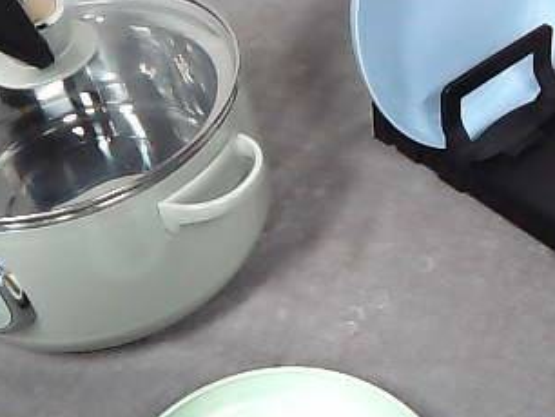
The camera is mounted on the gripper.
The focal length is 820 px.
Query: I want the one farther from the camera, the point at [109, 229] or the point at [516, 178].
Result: The point at [516, 178].
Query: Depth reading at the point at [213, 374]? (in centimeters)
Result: 52.3 centimeters.
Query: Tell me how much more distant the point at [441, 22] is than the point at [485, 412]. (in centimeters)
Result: 12.9 centimeters.
